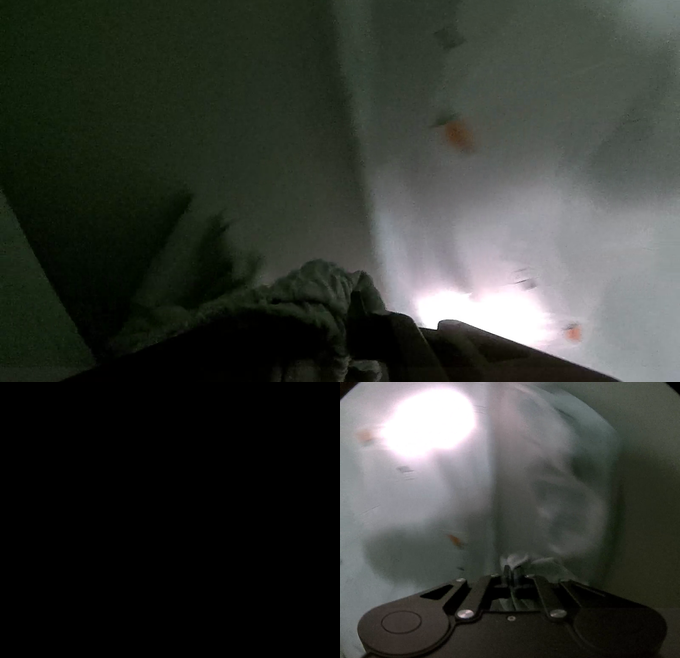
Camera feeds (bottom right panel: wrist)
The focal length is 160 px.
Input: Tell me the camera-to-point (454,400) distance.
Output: 32 centimeters.
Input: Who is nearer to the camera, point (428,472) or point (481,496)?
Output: Point (428,472).
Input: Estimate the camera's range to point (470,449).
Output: 42 centimeters.
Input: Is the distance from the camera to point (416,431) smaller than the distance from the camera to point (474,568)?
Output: Yep.
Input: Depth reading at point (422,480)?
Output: 39 centimeters.
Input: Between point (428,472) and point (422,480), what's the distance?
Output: 3 centimeters.
